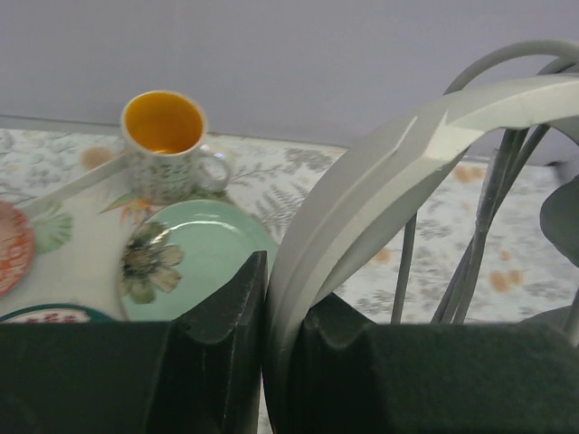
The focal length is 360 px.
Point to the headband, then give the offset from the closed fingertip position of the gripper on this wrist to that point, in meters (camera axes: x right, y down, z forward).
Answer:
(389, 171), offset (0.026, -0.029, -0.067)

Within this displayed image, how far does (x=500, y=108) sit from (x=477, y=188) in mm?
658

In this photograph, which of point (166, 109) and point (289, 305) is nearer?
point (289, 305)

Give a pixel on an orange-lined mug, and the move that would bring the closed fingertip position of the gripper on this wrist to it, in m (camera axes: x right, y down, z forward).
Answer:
(163, 145), offset (-0.147, -0.112, 0.291)

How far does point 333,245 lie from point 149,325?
55 millimetres

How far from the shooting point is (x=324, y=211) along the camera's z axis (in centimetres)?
9.0

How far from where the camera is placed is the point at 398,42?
1.418 ft

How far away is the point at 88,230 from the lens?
1.406 ft

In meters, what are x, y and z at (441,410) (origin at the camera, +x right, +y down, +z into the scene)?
(0.013, 0.016, 0.029)

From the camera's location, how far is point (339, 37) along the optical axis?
0.42 metres

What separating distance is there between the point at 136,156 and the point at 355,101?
322 mm

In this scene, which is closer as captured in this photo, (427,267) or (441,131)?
(441,131)

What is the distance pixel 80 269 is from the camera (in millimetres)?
409

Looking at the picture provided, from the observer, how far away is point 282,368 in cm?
8.9

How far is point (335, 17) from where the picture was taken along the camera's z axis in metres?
0.39

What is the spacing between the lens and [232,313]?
8.5cm

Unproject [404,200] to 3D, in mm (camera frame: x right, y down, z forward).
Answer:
(29, -5, 83)

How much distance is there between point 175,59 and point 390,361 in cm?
46.4

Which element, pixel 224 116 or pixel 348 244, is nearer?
pixel 348 244
